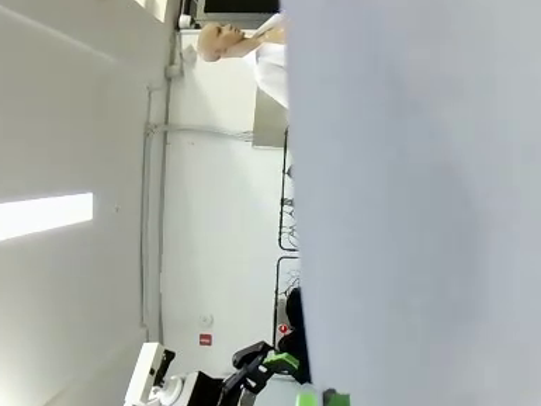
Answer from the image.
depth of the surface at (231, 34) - 2.19 metres
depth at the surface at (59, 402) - 2.82 metres
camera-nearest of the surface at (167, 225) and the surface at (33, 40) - the surface at (33, 40)
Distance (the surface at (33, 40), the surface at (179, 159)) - 2.16 metres
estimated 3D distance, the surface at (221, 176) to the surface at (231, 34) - 2.36 metres
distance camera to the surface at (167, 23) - 4.36 metres
